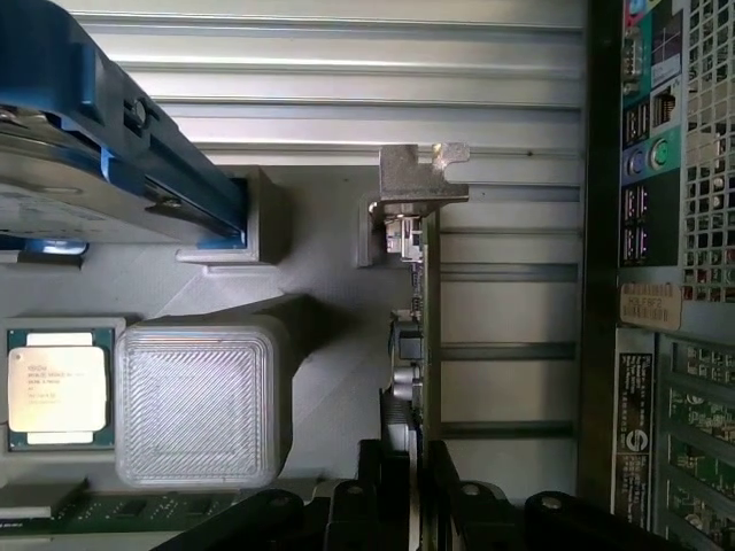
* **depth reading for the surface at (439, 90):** 0.224 meters
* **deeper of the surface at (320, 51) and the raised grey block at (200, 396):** The surface at (320, 51)
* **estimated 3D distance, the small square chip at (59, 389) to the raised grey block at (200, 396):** 0.164 meters
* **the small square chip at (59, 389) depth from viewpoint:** 0.195 meters
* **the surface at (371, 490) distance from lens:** 0.104 meters
